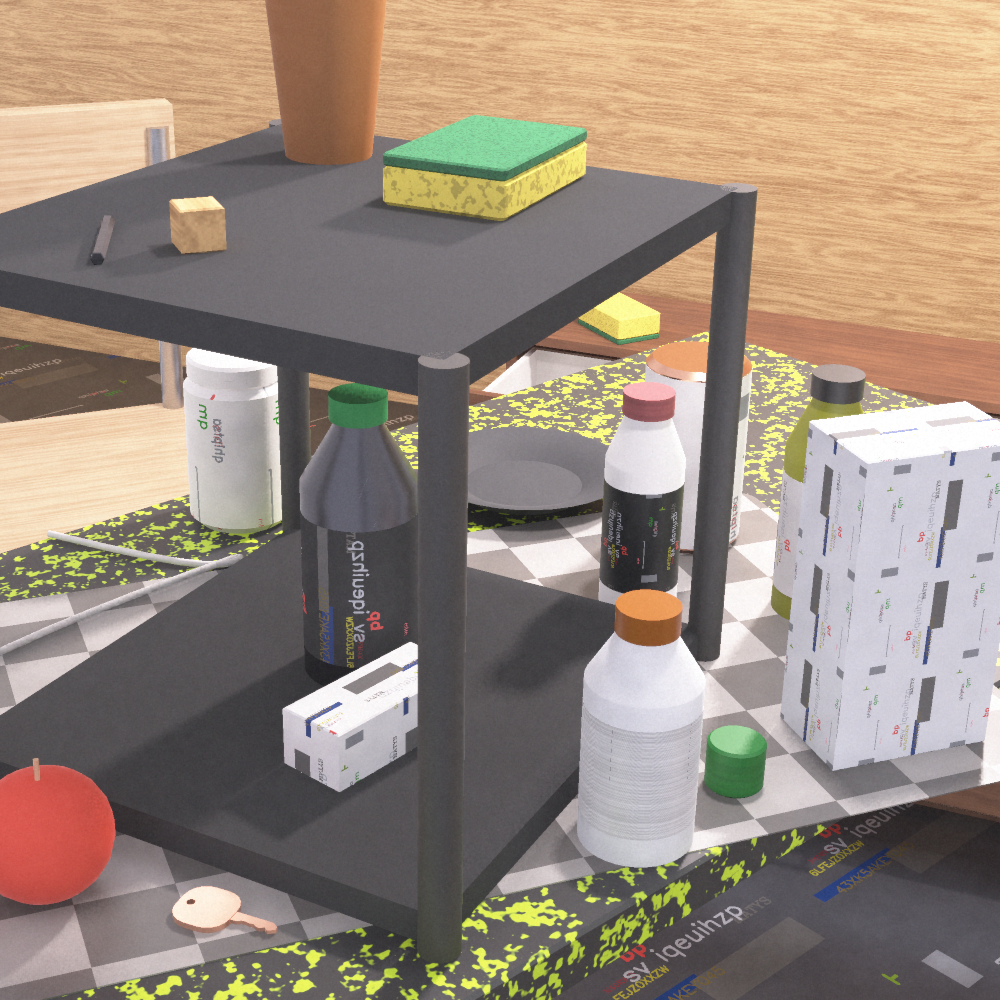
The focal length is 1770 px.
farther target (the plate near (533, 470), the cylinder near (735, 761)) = plate
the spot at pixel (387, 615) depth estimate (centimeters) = 91
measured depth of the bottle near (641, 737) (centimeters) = 79
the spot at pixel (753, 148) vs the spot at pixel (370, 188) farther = spot at pixel (753, 148)
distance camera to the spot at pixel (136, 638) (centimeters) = 97
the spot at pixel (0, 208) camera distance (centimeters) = 209
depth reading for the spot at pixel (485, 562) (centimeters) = 111
